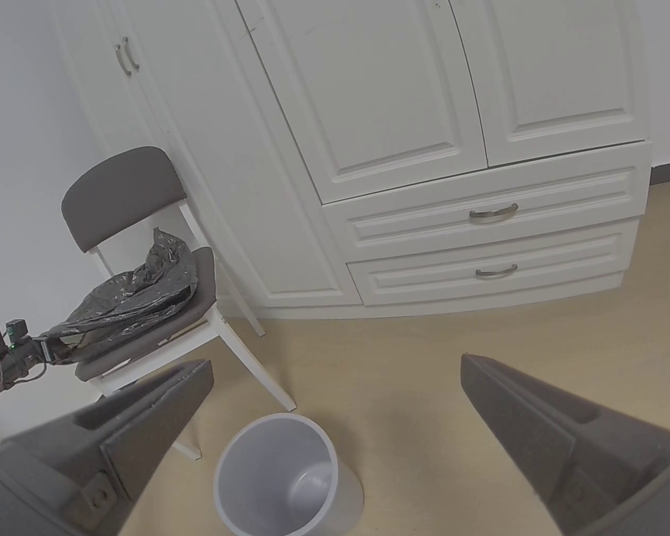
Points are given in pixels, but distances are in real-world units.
As the crow flies, the spot at (x=166, y=348) to the spot at (x=166, y=57) is 71.0 cm.
In the depth comparison of the spot at (x=166, y=57) and the spot at (x=305, y=11), the closer one is the spot at (x=305, y=11).
Measured from the camera, the closer of the spot at (x=539, y=56) and the spot at (x=550, y=173) is the spot at (x=539, y=56).
From where the picture was taken, the spot at (x=134, y=246) is about 105.5 cm away.
Straight-line distance, the spot at (x=539, y=56) to the spot at (x=305, y=11): 46.0 cm.
The spot at (x=166, y=348) is at a depth of 51.4 cm.
